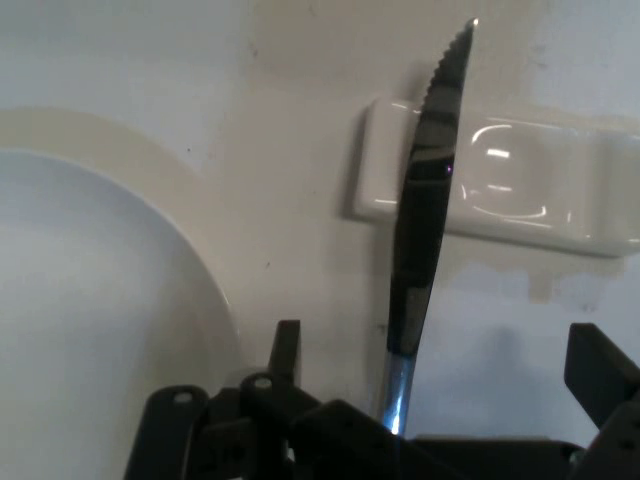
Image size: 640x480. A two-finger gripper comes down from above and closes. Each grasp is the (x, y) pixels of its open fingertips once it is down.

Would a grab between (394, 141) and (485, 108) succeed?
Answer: No

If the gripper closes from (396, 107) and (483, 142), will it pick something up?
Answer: Yes

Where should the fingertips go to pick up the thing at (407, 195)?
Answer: [[376, 132], [494, 155]]

